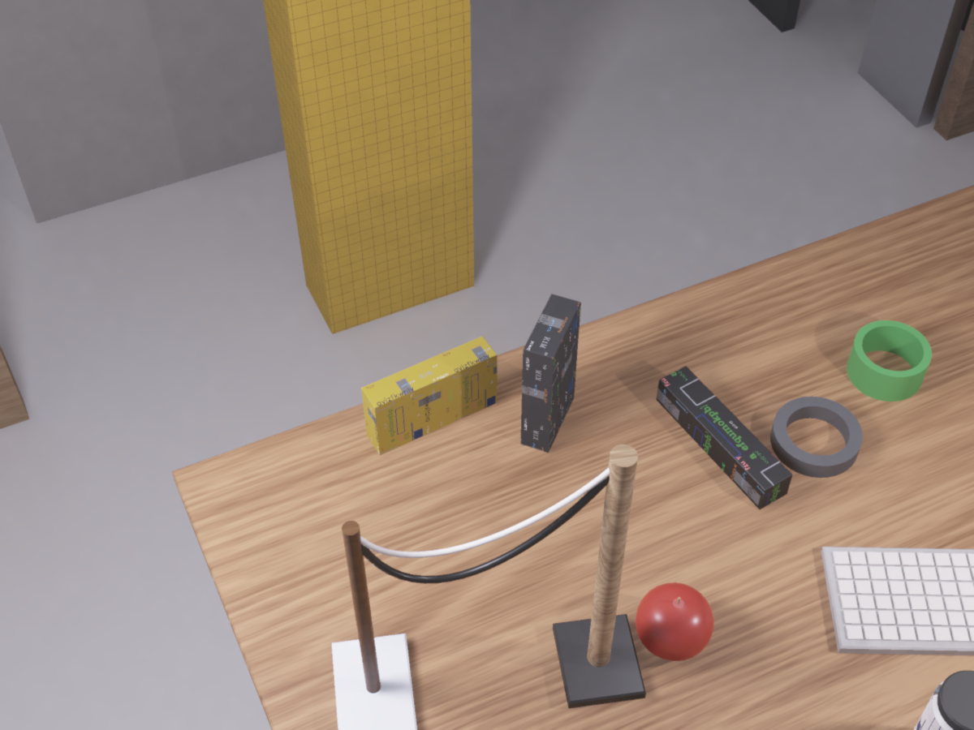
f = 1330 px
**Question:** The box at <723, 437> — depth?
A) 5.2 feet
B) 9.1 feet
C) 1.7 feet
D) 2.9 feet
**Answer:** A

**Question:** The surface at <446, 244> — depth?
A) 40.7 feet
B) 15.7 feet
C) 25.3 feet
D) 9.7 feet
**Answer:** D

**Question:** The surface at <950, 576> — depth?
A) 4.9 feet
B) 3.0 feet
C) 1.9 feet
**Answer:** A

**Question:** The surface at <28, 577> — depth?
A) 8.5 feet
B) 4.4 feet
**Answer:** A

